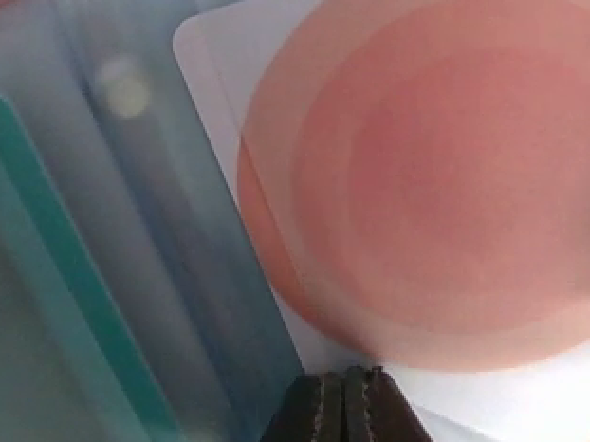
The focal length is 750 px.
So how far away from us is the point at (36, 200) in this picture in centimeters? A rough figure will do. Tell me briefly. Depth: 7cm.
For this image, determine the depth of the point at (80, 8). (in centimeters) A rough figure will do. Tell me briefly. It's about 7cm away.
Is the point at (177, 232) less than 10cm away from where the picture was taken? Yep
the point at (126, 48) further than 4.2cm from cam Yep
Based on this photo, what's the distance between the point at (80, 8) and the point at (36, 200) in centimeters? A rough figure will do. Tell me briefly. Straight line: 2cm.
